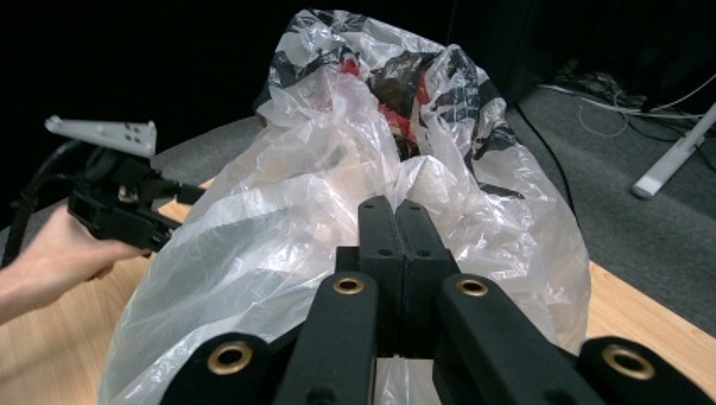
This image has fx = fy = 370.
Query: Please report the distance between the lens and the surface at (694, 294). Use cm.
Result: around 107.3 cm
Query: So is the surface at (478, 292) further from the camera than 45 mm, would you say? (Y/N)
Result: Y
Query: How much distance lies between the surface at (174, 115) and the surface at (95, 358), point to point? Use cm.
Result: around 103.8 cm
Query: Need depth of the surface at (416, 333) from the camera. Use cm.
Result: around 8.0 cm
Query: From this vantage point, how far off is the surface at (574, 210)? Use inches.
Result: around 50.9 in
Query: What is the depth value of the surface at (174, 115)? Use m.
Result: around 1.248 m
